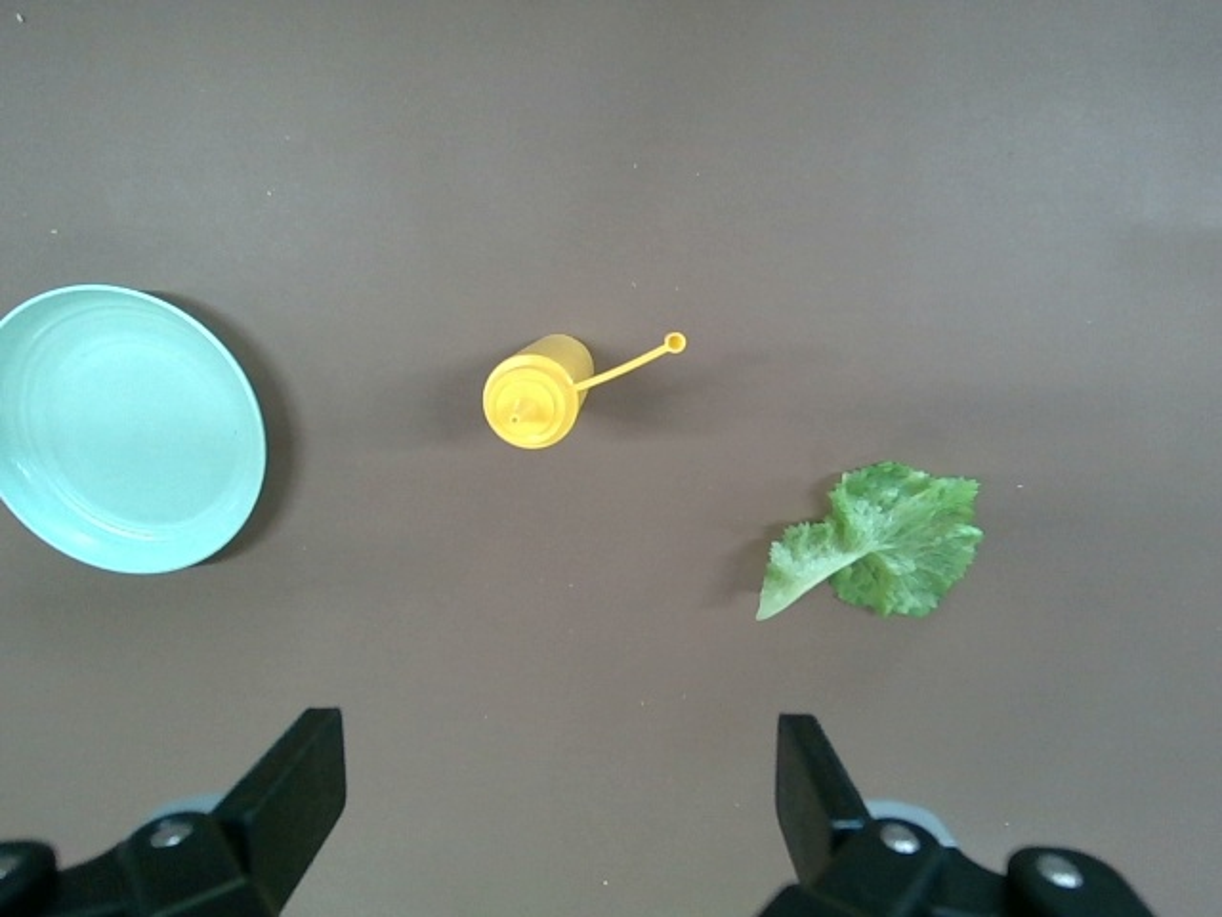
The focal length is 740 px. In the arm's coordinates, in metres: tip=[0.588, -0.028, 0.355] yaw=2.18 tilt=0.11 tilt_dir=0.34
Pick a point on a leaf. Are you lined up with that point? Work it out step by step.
Leaf: pixel (898, 539)
Spot straight below the gripper: (608, 436)
Error right in the picture ≈ 0.199 m
Error up in the picture ≈ -0.070 m
Picture right, in the arm's axes = (cos(yaw), sin(yaw)) = (cos(2.18), sin(2.18)) = (-0.572, 0.820)
Picture up, in the arm's axes = (-sin(yaw), cos(yaw)) = (-0.820, -0.572)
Move = error right × picture right + error up × picture up = 0.199 × (-0.572, 0.820) + (-0.070) × (-0.820, -0.572) = (-0.056, 0.203) m
Target = tip + move = (0.588, -0.028) + (-0.056, 0.203) = (0.532, 0.175) m
Distance to move = √((-0.056)² + 0.203²) = 0.211 m
Lined up (within 0.02 m)? 0.211 ≥ 0.02, so no
